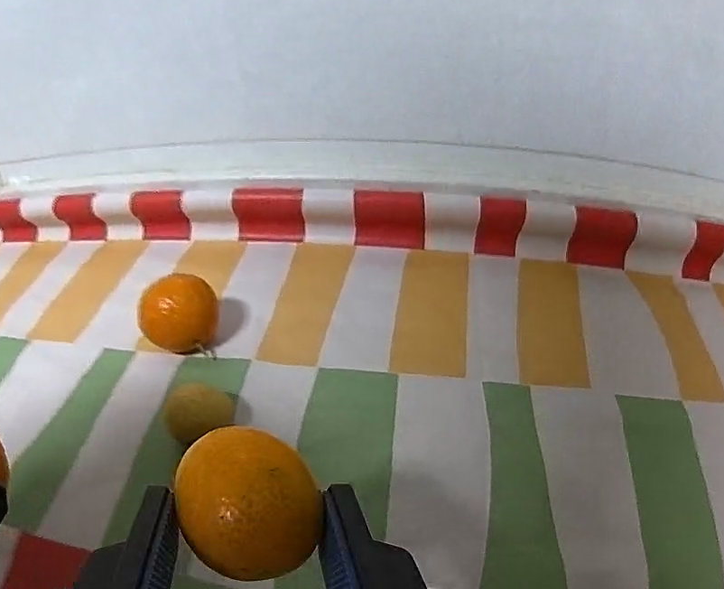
(1) In the actual world, the spot at <287, 137> is how far from the spot at <439, 493>?
Solution: approx. 232 mm
(2) In the actual world, the spot at <231, 514> is how far from the spot at <229, 149>?
Solution: approx. 289 mm
(3) In the actual world, the spot at <284, 588> is how far from the spot at <168, 111>?
Solution: approx. 291 mm
(4) What's the depth to the spot at <229, 149>?
Solution: approx. 346 mm
(5) For this image, determine the depth of the spot at <284, 588>.
Solution: approx. 173 mm
